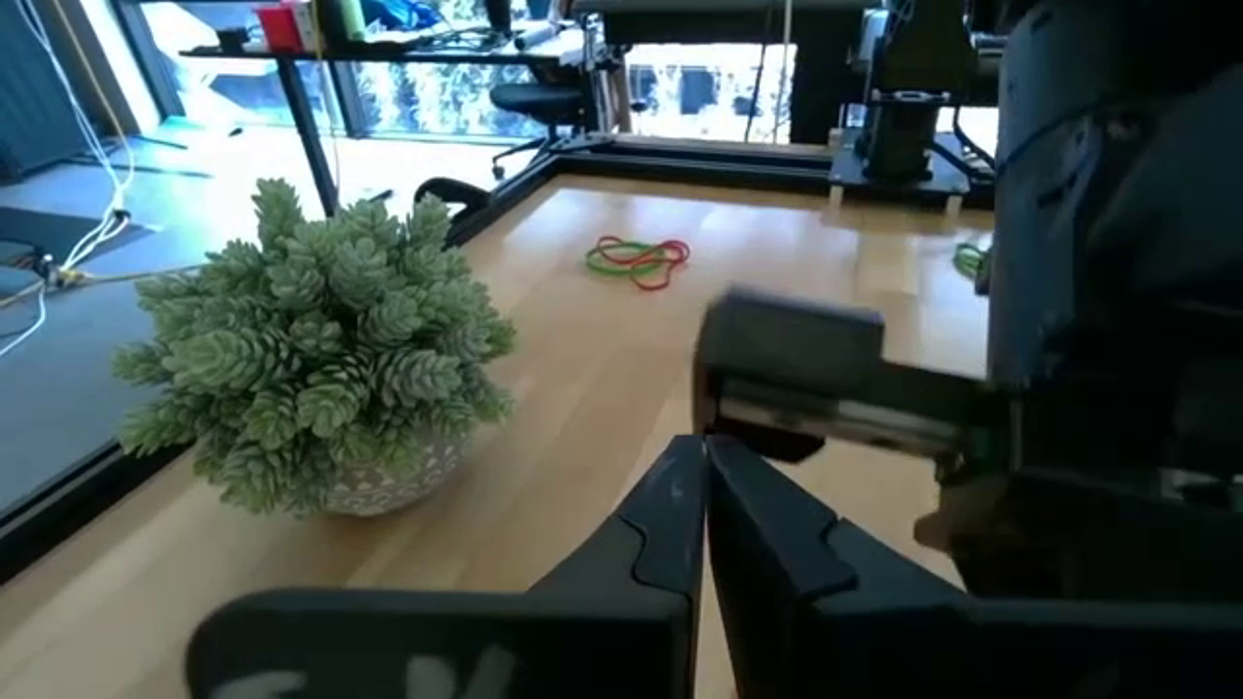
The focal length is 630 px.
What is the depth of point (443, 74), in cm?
343.5
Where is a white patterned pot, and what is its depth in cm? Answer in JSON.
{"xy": [373, 492], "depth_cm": 27.7}
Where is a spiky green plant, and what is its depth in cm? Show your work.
Pixel: (335, 331)
Opposite edges: (125, 446), (460, 257)
Size in pixels = sqrt((460 - 125)^2 + (446 - 257)^2) = 385 px
Real size: about 14.9 cm
Distance = focal length * real size / size in pixels = 630 * 14.9 / 385 = 24.4 cm
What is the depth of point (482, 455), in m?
0.334
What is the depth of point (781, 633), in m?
0.067
